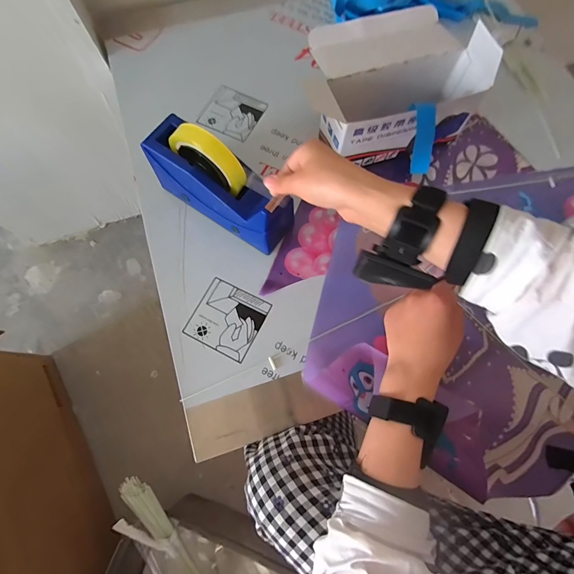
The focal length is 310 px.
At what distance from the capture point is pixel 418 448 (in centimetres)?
28.3

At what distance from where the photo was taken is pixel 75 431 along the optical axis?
76.2cm

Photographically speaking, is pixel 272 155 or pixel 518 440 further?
pixel 272 155

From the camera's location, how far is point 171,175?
1.372ft

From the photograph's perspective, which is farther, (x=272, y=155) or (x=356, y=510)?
(x=272, y=155)

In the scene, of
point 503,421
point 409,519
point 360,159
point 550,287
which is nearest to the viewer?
point 550,287

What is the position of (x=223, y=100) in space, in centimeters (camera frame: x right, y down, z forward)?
(-10.9, -32.3, 53.6)

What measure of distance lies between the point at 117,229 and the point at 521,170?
1.01 meters

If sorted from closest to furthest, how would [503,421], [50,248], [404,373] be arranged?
[404,373] < [503,421] < [50,248]

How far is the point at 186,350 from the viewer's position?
1.354ft

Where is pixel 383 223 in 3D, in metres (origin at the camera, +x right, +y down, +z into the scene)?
(0.083, -0.054, 0.266)

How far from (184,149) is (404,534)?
452mm

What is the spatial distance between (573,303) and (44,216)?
112.1 centimetres

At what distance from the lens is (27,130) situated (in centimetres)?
66.2

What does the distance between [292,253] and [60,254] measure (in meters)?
0.84

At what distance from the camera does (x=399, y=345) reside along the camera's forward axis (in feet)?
1.09

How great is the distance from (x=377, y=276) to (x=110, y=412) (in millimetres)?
846

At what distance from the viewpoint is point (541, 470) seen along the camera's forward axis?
39.9 centimetres

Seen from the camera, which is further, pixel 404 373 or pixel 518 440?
pixel 518 440

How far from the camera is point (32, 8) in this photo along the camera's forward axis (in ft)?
1.55

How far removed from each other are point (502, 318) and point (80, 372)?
0.96 meters

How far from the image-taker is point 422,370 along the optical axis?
0.30 meters

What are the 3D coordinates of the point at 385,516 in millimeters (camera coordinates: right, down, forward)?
(81, 190, 256)
